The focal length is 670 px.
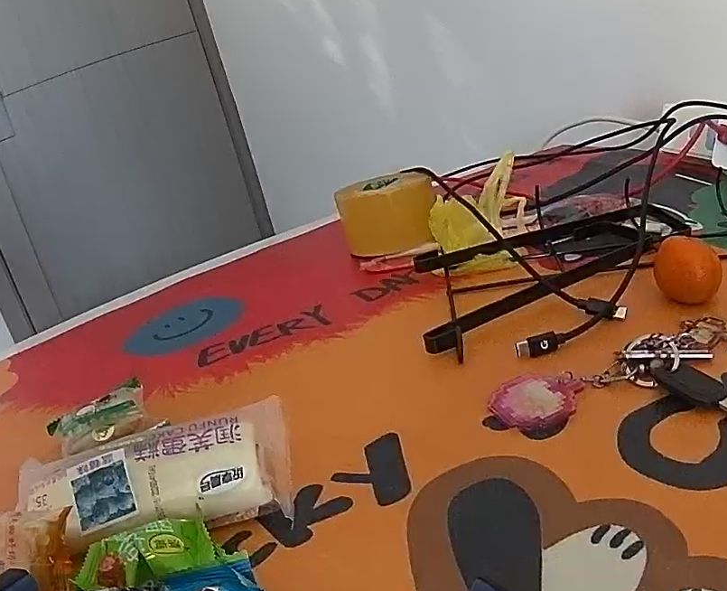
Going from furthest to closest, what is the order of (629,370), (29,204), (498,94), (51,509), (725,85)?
(29,204) > (498,94) > (725,85) > (629,370) > (51,509)

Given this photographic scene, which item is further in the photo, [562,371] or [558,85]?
[558,85]

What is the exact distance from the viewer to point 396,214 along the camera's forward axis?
514mm

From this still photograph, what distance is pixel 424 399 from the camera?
0.331 metres

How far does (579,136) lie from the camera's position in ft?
2.551

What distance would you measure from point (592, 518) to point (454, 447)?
0.075 meters

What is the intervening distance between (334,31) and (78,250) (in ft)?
3.378

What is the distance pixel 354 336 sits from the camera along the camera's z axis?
41.1 centimetres

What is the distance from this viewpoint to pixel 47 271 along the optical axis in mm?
1798

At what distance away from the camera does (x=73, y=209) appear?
180.2 centimetres

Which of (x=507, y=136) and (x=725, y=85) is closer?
(x=725, y=85)

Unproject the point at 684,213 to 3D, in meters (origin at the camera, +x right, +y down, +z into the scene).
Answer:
(0.258, -0.074, 0.498)

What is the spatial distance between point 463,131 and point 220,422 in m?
0.860

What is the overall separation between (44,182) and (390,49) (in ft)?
3.676

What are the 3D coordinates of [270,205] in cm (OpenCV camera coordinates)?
(-27.4, -27.4, 202.5)

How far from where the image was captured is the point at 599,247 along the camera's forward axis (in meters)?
0.453

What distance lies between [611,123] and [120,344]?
601mm

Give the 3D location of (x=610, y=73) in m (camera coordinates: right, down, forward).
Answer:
(0.297, -0.270, 0.739)

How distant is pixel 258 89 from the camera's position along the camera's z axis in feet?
5.681

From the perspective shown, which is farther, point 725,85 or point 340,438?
point 725,85

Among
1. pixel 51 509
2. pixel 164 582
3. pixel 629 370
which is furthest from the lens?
pixel 629 370

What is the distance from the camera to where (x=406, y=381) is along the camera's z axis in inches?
13.73

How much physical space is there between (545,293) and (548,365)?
2.84 inches
